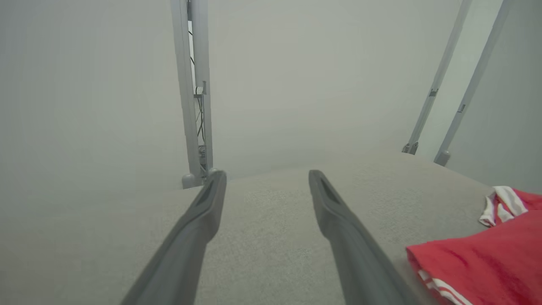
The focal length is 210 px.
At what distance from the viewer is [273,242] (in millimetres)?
253

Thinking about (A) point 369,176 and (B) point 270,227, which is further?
(A) point 369,176

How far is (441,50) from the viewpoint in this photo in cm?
85.5

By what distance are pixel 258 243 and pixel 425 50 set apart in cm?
101.8

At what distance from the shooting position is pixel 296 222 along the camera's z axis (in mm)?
289

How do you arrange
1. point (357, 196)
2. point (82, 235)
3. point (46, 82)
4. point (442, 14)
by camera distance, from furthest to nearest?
point (442, 14) → point (46, 82) → point (357, 196) → point (82, 235)

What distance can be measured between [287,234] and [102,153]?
520 mm

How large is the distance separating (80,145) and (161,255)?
0.60 meters

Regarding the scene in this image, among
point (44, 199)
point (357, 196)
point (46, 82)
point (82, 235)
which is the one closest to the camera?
point (82, 235)

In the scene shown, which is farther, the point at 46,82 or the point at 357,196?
the point at 46,82

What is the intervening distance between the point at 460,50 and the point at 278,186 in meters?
1.06

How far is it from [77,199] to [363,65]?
3.187 ft

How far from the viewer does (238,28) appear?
1.707ft

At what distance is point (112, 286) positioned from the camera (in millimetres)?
193

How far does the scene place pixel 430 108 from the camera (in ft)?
3.20

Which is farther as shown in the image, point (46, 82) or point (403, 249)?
point (46, 82)

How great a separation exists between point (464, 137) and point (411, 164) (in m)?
0.63

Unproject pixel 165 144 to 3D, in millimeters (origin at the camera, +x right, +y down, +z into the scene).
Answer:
(-291, -47, 566)

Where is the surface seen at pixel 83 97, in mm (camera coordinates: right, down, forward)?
(-418, -142, 442)

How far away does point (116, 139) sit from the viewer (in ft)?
1.67

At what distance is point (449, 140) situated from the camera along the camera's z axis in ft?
3.11

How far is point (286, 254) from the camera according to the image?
0.24 metres

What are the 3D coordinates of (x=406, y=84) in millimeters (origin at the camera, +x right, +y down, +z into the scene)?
(575, -324, 864)
